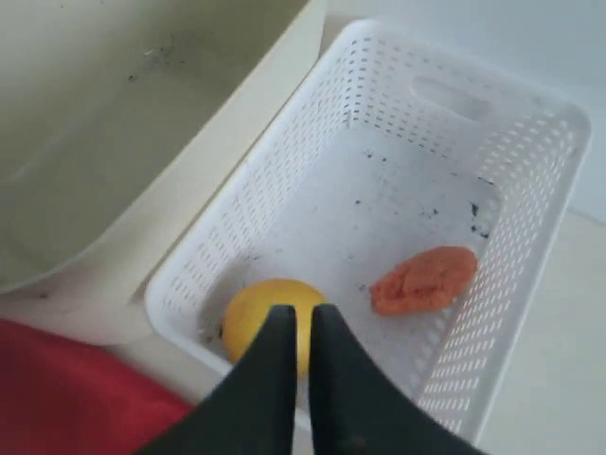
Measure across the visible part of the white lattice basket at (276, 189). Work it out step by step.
True size ≈ 14.6 cm
Opposite edges: (234, 172), (533, 287)
Apparent size = √((533 − 234)² + (287 − 172)²) = 320 px
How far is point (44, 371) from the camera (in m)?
0.258
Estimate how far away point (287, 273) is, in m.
0.294
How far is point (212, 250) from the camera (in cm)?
23.6
